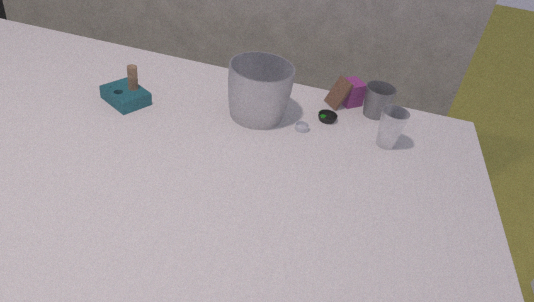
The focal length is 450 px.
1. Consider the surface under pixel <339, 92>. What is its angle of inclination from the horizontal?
62°
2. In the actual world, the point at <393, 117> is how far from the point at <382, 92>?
198mm
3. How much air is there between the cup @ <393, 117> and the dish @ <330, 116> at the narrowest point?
111mm
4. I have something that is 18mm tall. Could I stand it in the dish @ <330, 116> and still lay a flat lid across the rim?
no
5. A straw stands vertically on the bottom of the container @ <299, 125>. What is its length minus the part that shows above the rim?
11mm
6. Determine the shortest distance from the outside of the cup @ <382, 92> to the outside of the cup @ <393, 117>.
63mm
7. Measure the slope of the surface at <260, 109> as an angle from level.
85°
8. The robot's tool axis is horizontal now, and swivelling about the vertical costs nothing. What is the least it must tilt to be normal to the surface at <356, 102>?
0°
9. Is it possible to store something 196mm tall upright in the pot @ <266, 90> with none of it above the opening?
no
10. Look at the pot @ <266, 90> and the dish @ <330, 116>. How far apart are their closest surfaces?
89mm
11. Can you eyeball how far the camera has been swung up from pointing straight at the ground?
53°
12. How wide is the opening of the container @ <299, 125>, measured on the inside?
32mm
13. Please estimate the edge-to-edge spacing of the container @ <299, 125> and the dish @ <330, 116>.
48mm
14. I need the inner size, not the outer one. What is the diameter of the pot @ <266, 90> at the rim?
149mm
